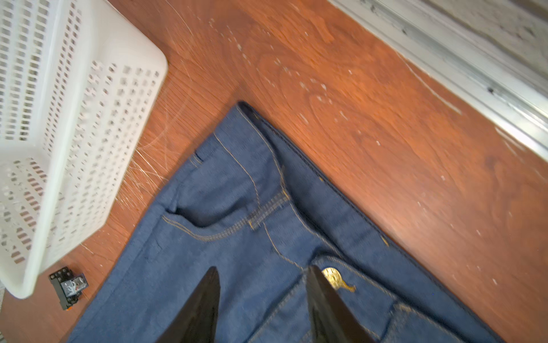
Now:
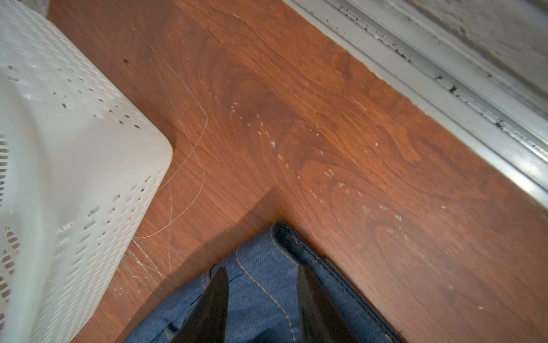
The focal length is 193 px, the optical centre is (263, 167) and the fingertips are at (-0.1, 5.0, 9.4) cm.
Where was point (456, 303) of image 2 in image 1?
[363, 143]
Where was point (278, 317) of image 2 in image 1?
[247, 183]
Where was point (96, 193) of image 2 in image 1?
[114, 49]
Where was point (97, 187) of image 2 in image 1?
[114, 44]
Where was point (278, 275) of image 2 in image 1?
[243, 142]
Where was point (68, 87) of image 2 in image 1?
out of view
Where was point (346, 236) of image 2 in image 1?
[291, 108]
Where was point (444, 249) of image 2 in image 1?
[353, 104]
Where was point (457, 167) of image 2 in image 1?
[355, 40]
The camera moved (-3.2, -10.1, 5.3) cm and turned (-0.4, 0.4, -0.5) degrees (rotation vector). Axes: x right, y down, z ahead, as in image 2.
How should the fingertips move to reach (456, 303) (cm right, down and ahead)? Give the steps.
In image 1: (363, 143)
Lens distortion: small
Without the rotation = (363, 143) rotated by (0.4, -0.4, 0.5) degrees = (362, 143)
Parallax in y = 143 - 303 = -160 px
Pixels from centre = 143 - 167 = -24 px
Depth = (focal length · move down - pixels from centre · move ahead) / parallax = (193 · (-10.1) - (-24) · 5.3) / (-160) = (-1949.3 - (-127.2)) / (-160) = -1822.1 / (-160) = 11.4 cm
Right of the camera ≈ 11.5 cm
Down from the camera ≈ 7.5 cm
Offset = (right, down, depth) - fingertips = (11.5, 7.5, 11.4) - (-0.1, 5.0, 9.4) = (11.6, 2.5, 2.0) cm
Between the fingers? no
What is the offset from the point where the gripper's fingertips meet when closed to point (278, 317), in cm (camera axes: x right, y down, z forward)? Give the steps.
In image 1: (247, 183)
Lens distortion: small
Without the rotation = (247, 183) rotated by (0.4, -0.4, 0.5) degrees = (246, 182)
Parallax in y = 182 - 317 = -135 px
Pixels from centre = 182 - 167 = 15 px
Depth = (focal length · move down - pixels from centre · move ahead) / parallax = (193 · (-10.1) - 15 · 5.3) / (-135) = (-1949.3 - 79.5) / (-135) = -2028.8 / (-135) = 15.0 cm
Right of the camera ≈ 1.3 cm
Down from the camera ≈ 10.9 cm
Offset = (right, down, depth) - fingertips = (1.3, 10.9, 15.0) - (-0.1, 5.0, 9.4) = (1.4, 5.9, 5.6) cm
Between the fingers? no
